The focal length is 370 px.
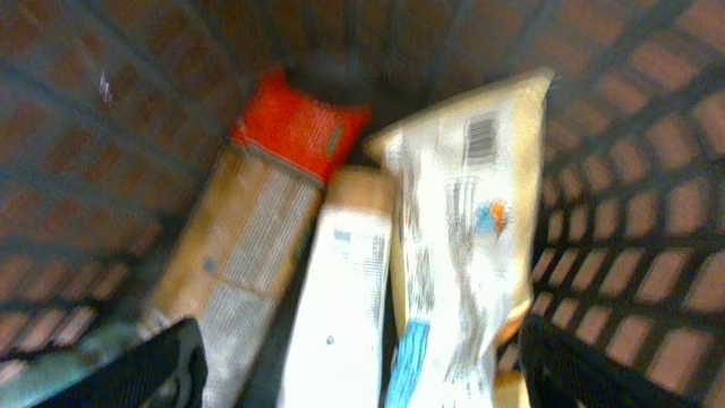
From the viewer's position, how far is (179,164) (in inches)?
9.48

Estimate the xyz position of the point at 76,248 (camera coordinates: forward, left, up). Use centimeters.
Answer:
(20.5, 16.2, -2.5)

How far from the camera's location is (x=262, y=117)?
0.259 metres

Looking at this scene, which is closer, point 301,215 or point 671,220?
point 671,220

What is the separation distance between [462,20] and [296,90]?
0.430 feet

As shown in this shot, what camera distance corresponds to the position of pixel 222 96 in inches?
9.43

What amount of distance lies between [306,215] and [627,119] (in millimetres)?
194

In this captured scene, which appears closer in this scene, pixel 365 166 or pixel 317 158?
pixel 317 158

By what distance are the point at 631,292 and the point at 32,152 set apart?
270mm

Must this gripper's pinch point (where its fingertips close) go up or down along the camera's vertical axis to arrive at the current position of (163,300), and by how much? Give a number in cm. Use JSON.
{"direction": "down", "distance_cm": 3.1}

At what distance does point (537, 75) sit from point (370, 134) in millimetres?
124

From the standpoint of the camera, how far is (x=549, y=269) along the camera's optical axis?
0.237 metres

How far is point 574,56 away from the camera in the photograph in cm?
17.4

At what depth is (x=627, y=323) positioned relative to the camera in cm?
16.2

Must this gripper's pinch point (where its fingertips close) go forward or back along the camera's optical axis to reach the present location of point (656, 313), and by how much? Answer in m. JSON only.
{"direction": "forward", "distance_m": 0.056}

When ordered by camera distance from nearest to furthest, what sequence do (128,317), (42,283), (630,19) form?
1. (630,19)
2. (42,283)
3. (128,317)

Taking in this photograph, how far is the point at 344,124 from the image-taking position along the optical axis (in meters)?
0.260

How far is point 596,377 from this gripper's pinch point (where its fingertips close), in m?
0.052

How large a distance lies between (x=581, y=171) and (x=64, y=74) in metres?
0.274

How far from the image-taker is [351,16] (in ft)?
0.793

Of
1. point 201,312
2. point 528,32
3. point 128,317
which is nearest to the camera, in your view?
point 528,32

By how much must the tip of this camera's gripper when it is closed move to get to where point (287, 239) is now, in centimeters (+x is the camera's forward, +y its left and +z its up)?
(15.9, 5.2, 1.0)

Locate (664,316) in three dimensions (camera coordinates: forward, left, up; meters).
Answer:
(0.148, -0.122, -0.045)

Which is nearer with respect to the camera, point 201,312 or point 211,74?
point 211,74

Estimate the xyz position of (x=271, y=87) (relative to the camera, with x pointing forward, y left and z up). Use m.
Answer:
(0.264, 0.066, 0.084)

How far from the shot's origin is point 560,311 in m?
0.207

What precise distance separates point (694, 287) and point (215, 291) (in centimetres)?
25.1
